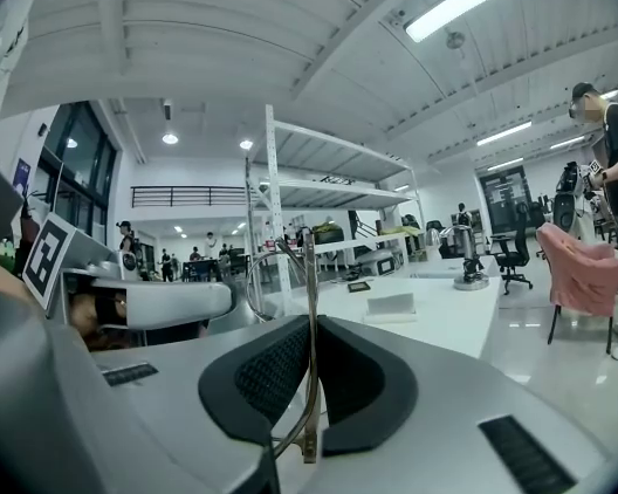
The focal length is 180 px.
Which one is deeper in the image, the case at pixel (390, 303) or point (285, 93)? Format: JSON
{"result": "point (285, 93)"}
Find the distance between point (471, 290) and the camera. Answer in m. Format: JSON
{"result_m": 0.527}
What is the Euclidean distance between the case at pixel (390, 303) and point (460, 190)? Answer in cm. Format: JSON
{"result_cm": 529.6}
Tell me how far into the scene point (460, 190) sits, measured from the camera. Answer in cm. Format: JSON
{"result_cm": 373.1}
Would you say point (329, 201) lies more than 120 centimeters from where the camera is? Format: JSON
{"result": true}
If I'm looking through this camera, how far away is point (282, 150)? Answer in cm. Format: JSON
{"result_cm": 130.6}
